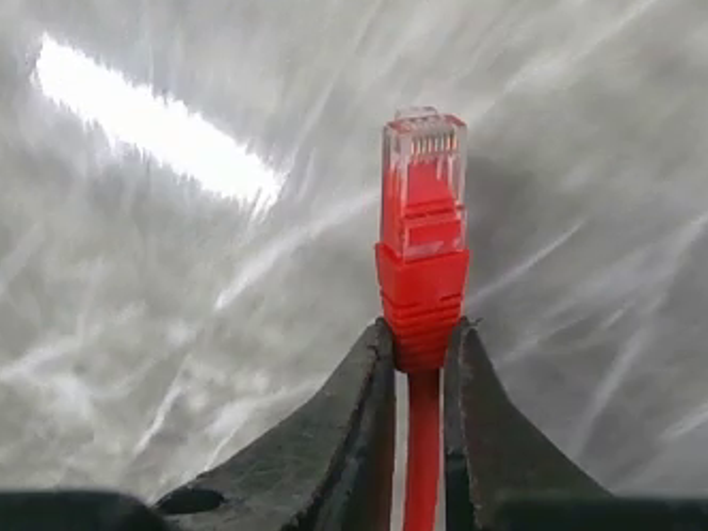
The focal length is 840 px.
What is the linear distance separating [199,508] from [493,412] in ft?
0.13

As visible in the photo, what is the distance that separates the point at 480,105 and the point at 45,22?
0.08 meters

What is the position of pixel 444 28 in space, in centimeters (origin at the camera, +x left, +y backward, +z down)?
(-1.7, -15.6, -4.5)

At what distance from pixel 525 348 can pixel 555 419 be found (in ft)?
0.06

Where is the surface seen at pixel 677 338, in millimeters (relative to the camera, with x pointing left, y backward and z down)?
(-66, -166, 15)

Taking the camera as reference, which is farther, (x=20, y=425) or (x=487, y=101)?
(x=20, y=425)

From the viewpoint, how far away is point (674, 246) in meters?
0.16

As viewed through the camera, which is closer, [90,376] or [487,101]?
[487,101]

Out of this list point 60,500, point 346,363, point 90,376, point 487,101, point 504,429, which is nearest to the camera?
point 60,500

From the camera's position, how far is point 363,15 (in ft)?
0.52

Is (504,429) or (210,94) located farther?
(210,94)

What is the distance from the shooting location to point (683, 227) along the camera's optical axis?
160 millimetres

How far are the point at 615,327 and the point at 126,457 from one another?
10.6 centimetres

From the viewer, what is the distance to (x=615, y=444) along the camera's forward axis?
0.17m

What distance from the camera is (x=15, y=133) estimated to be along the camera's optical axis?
0.558 ft

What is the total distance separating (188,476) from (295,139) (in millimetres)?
76

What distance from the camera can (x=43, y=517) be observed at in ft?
0.12

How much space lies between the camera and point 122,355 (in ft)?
0.59

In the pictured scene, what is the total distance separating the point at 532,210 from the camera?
0.534ft

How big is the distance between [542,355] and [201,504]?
107mm

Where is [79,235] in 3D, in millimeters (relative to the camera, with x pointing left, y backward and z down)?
(54, -174, -6)

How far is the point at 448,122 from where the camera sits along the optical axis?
5.03 inches

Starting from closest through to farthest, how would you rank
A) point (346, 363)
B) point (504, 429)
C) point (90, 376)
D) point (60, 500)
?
point (60, 500), point (504, 429), point (346, 363), point (90, 376)
